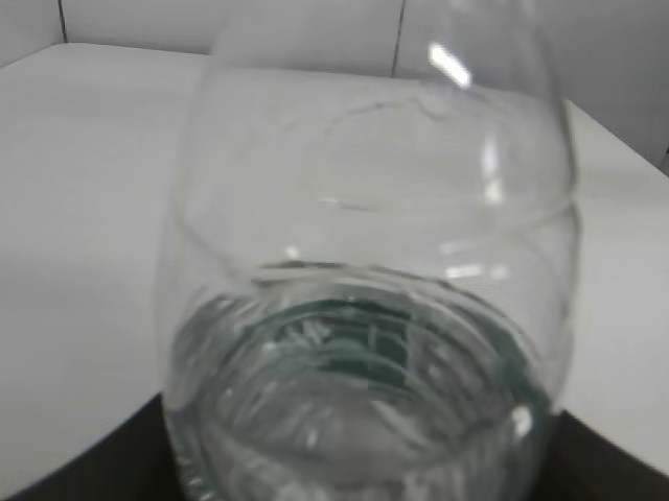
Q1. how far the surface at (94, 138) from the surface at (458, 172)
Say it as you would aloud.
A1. eleven inches

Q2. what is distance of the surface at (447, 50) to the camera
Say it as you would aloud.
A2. twenty-four inches

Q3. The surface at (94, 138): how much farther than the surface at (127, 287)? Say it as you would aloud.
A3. six inches

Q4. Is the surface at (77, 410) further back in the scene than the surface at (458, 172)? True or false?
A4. false

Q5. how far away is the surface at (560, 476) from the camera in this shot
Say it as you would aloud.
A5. three inches

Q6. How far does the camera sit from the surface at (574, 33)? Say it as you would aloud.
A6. twenty-four inches

